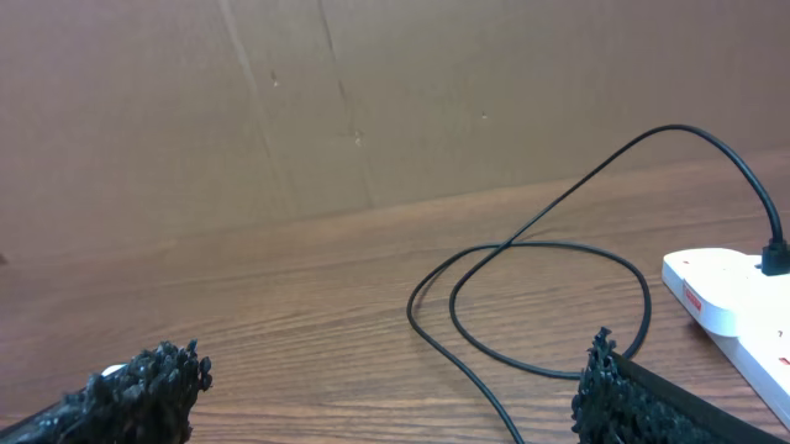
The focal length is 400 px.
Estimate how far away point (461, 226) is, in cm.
53.4
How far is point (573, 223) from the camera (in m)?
0.476
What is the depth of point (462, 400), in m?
0.298
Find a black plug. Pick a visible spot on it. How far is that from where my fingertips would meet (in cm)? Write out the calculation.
Where the fingertips would meet: pixel (390, 367), depth ≈ 9.5 cm
Black plug: pixel (774, 267), depth ≈ 25.4 cm
Forward = object depth − fingertip depth = 25.4 − 9.5 = 15.9 cm
Right of the fingertips ≈ 24.5 cm
Down from the fingertips ≈ -0.5 cm
Distance = √(forward² + right² + down²) = √(15.9² + 24.5² + (-0.5)²) = 29.2 cm
